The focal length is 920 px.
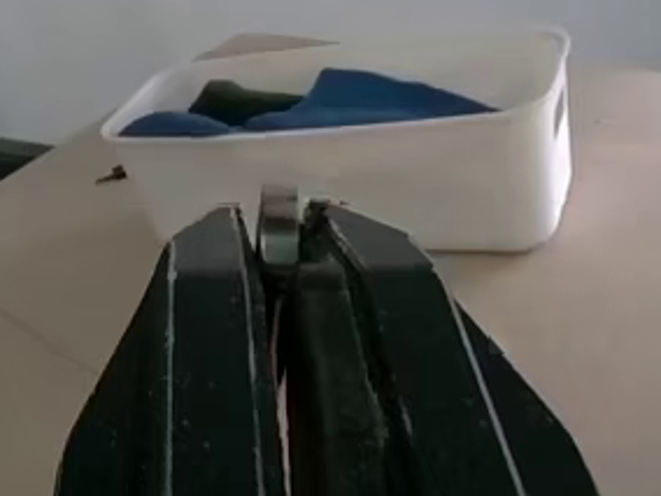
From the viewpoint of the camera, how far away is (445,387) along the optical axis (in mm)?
68

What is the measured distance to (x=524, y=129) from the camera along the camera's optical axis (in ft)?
1.52

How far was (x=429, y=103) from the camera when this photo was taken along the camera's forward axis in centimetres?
53.7

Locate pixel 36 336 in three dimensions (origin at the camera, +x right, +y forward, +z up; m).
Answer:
(-0.182, 0.557, -0.056)

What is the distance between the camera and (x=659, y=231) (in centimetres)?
49.4

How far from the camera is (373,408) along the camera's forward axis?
68mm

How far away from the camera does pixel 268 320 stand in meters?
0.08

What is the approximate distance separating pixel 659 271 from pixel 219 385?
1.426ft

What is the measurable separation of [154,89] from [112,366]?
558 mm

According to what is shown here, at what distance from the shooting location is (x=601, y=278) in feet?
1.56

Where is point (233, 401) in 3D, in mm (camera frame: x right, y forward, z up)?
(-7, 65, -11)

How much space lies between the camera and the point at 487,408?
0.07 metres

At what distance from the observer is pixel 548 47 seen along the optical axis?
521mm

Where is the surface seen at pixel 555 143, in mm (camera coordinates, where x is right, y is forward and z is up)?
(114, 494, 55)
